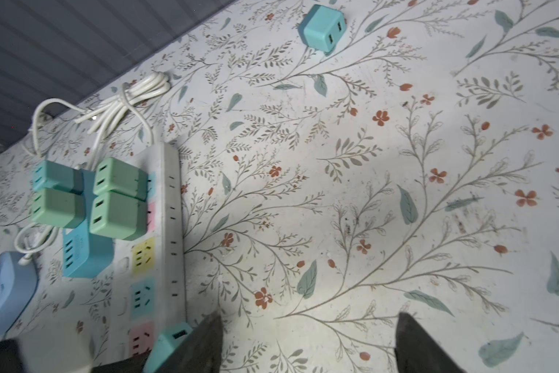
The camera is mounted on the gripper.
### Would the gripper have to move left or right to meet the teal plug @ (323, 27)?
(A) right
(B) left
(A)

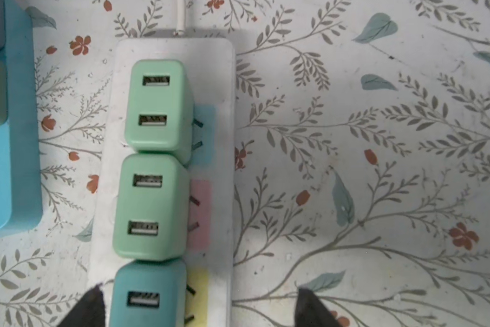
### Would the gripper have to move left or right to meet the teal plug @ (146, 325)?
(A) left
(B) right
(A)

